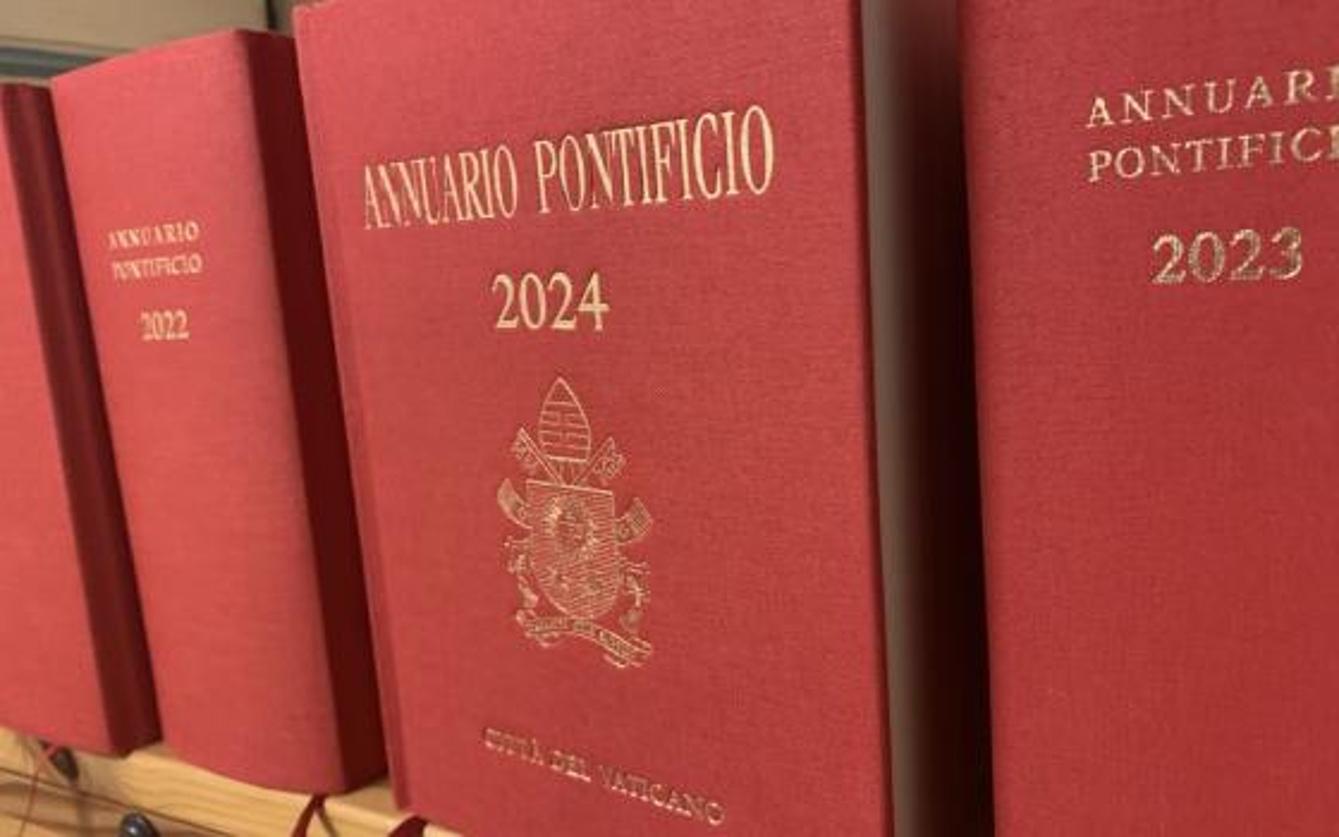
Sanity check: how long is the red hardcover book at [228, 405] really?
A) 11.2 cm
B) 17.3 cm
B) 17.3 cm
